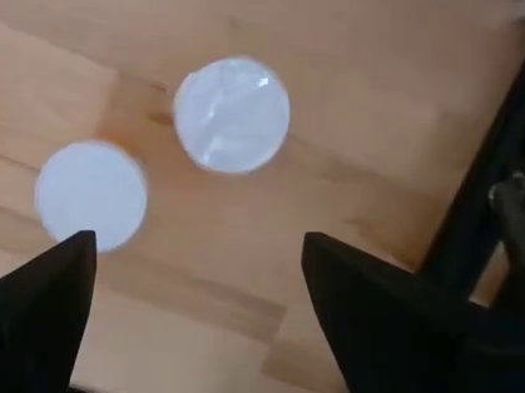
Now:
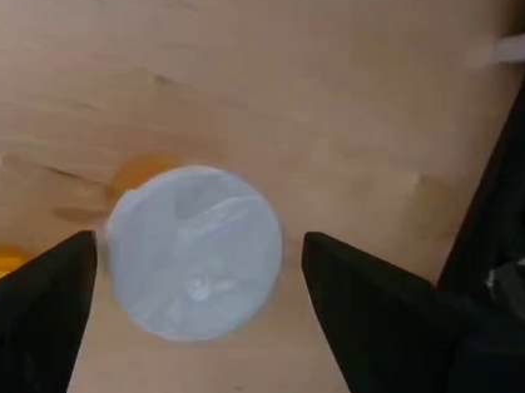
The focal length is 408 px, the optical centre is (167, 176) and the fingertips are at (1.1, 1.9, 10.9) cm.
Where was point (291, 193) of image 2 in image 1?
[326, 115]
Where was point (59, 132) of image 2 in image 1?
[158, 57]
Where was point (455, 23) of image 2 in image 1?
out of view
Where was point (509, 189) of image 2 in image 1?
[514, 121]
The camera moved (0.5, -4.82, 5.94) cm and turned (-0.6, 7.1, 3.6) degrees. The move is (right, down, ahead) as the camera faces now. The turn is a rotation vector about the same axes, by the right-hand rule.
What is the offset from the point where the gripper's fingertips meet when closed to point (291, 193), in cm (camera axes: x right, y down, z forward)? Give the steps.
Same point in image 1: (326, 115)
Lens distortion: small
Without the rotation = (326, 115) rotated by (0.6, -7.1, -3.6) degrees = (266, 105)
Shift in y = 105 − 193 = -88 px
Pixels from centre = 105 − 176 = -71 px
Depth = (focal length × move down − pixels from centre × move ahead) / shift = (408 × (-4.82) − (-71) × 5.94) / (-88) = (-1966.56 − (-421.74)) / (-88) = -1544.82 / (-88) = 17.6 cm
Right of the camera = (x − centre x) × depth / focal length = (291 − 167) × 17.6 / 408 = 5.3 cm
Down from the camera = (y − centre y) × depth / focal length = (193 − 176) × 17.6 / 408 = 0.7 cm
From the fingertips = (right, down, depth) − fingertips = (5.3, 0.7, 17.6) − (1.1, 1.9, 10.9) = (4.2, -1.2, 6.7) cm
Is that point where the fingertips would close? no
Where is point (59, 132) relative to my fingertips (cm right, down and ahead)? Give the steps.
Same point in image 1: (158, 57)
Lens distortion: small
Without the rotation = (158, 57) rotated by (0.6, -7.1, -3.6) degrees = (99, 53)
Shift in y = 53 − 132 = -79 px
Pixels from centre = 53 − 176 = -123 px
Depth = (focal length × move down − pixels from centre × move ahead) / shift = (408 × (-4.82) − (-123) × 5.94) / (-79) = (-1966.56 − (-730.62)) / (-79) = -1235.94 / (-79) = 15.6 cm
Right of the camera = (x − centre x) × depth / focal length = (59 − 167) × 15.6 / 408 = -4.1 cm
Down from the camera = (y − centre y) × depth / focal length = (132 − 176) × 15.6 / 408 = -1.7 cm
From the fingertips = (right, down, depth) − fingertips = (-4.1, -1.7, 15.6) − (1.1, 1.9, 10.9) = (-5.2, -3.6, 4.7) cm
Is that point where the fingertips would close? no
